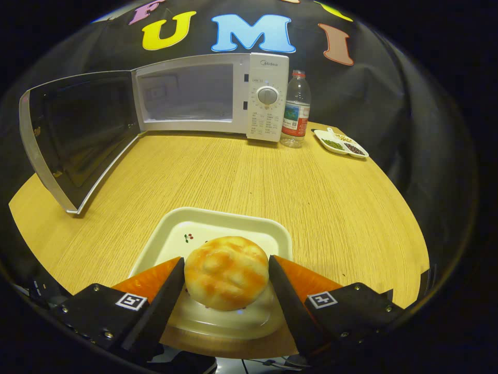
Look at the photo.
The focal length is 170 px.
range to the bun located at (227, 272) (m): 0.107
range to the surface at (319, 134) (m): 0.474
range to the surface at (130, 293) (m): 0.063
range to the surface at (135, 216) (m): 0.202
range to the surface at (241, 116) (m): 0.371
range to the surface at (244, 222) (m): 0.199
